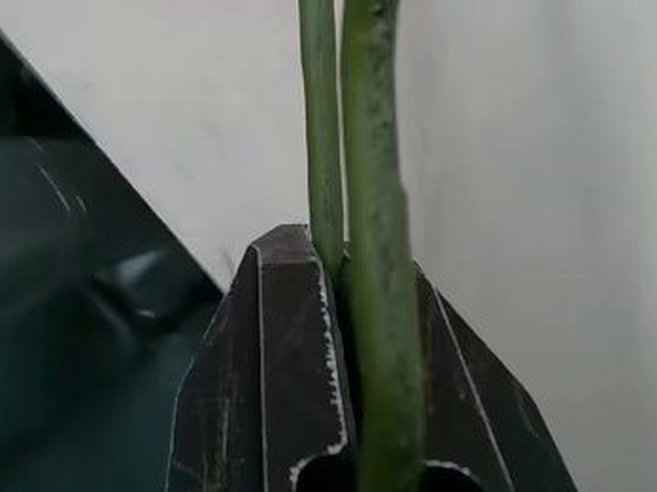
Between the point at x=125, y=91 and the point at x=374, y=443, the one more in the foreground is the point at x=374, y=443.
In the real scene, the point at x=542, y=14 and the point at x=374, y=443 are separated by 14.6 cm, point to point.
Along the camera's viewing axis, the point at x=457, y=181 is 17.9 cm out.
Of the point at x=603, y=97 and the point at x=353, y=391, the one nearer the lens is the point at x=353, y=391.
